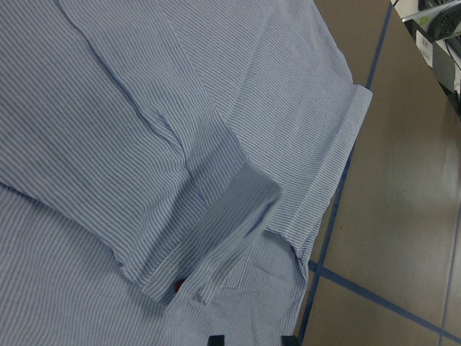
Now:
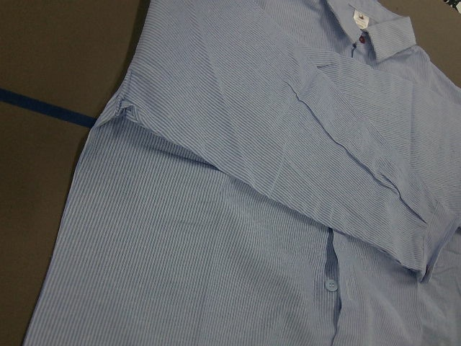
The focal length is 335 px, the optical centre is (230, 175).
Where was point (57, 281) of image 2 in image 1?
out of view
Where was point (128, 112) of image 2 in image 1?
out of view
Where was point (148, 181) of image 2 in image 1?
out of view
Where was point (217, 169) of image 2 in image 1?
out of view
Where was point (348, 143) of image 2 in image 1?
[98, 34]
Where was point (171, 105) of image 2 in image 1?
out of view
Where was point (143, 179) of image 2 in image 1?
out of view
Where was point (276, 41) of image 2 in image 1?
out of view
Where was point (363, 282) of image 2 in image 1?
[28, 296]
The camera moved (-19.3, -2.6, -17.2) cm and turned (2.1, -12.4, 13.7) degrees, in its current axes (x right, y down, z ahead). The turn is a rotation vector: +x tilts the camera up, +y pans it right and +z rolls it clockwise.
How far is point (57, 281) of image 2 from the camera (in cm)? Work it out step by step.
Same point in image 1: out of view, so can't triangulate
Estimated depth ≈ 25.0 cm
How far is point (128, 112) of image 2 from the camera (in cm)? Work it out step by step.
Same point in image 1: out of view, so can't triangulate
Estimated depth ≈ 28.1 cm
